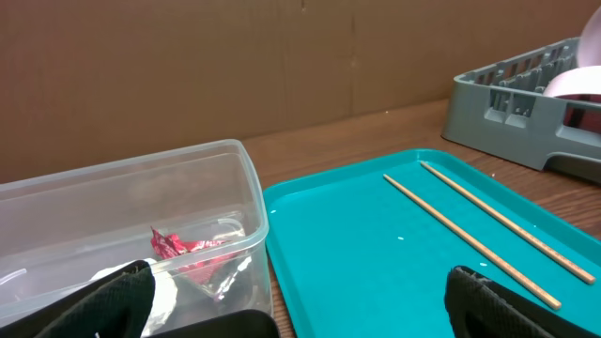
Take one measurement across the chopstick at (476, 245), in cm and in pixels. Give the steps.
Actual size ≈ 23.5 cm
Opposite edges: (384, 176), (559, 307)
Size in the image = √((559 − 384)² + (307 − 176)²) = 219 px
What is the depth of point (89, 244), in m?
0.361
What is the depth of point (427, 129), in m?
0.588
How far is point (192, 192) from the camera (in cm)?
36.8
